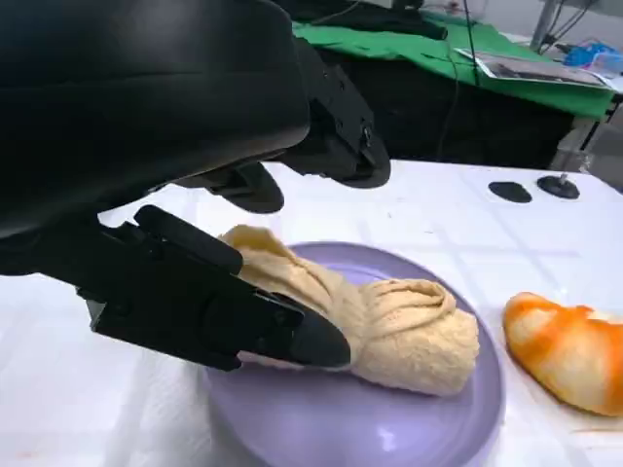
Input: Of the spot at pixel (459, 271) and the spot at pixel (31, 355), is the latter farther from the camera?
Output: no
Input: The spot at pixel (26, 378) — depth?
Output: 23.2 centimetres
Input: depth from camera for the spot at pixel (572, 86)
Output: 73.0 centimetres
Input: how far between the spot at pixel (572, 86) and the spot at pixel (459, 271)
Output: 60.3 centimetres
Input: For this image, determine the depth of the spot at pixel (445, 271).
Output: 36.5 centimetres
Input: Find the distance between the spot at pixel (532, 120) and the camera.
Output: 78.4 centimetres
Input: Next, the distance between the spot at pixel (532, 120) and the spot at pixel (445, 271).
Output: 59.6 centimetres
